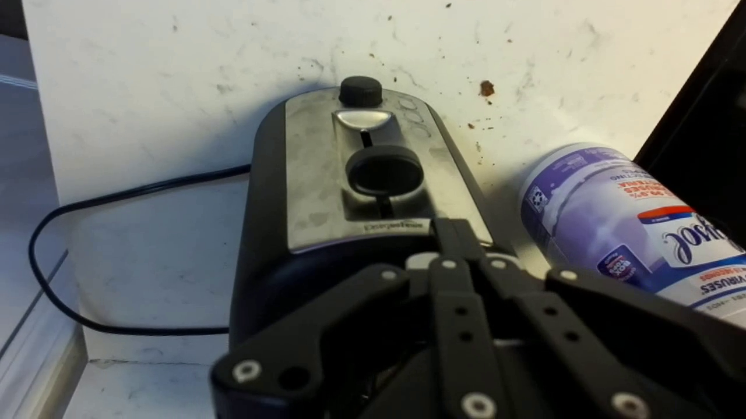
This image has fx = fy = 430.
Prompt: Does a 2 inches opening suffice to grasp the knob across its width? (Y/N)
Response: Y.

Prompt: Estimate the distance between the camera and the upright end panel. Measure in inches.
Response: 8.9

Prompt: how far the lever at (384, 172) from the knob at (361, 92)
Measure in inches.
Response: 3.6

